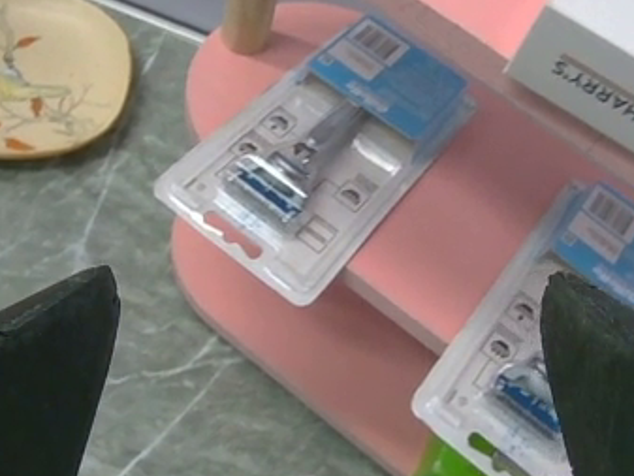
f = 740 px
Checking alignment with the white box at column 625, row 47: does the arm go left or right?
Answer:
Right
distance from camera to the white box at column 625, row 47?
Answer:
Around 22.1 cm
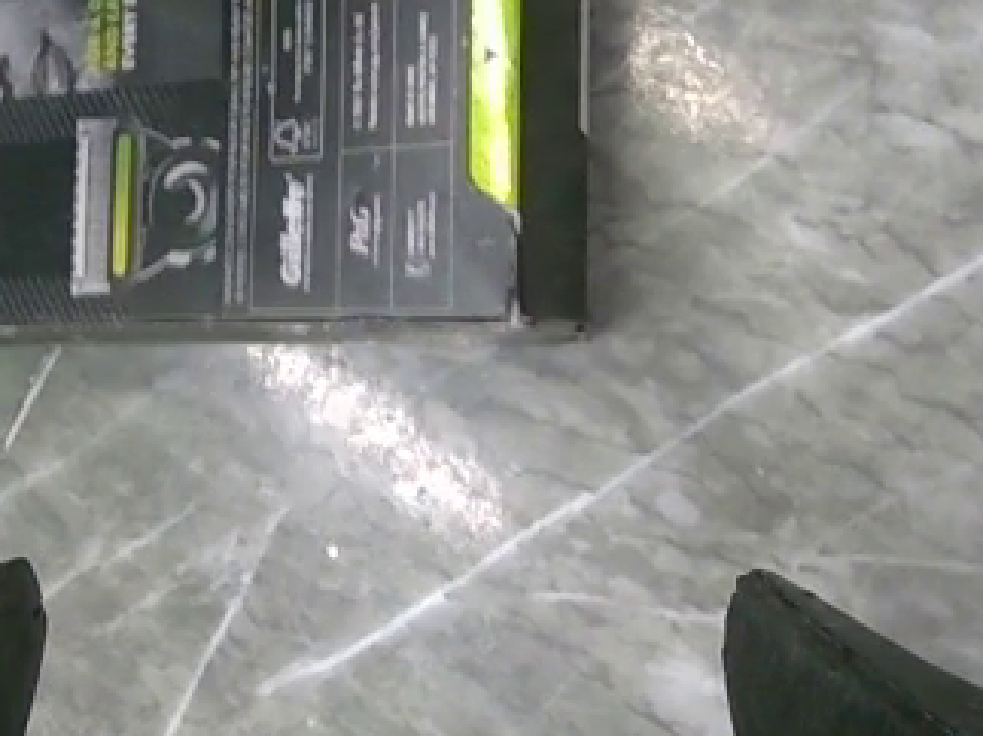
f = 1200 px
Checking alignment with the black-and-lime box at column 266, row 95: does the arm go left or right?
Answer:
Left
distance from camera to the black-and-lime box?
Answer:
Around 22.8 cm
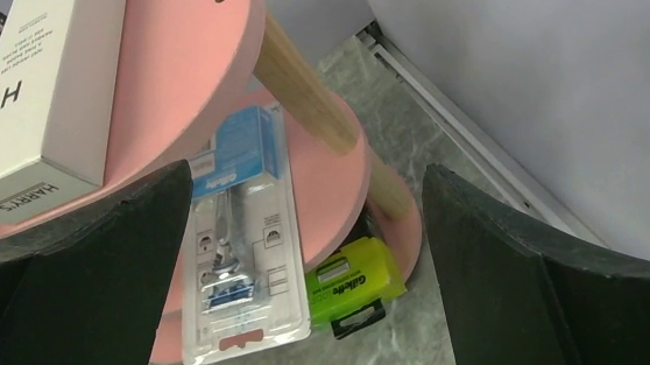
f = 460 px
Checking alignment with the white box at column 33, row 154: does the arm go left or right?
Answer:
Left
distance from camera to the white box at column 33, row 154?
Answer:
Around 17.8 cm
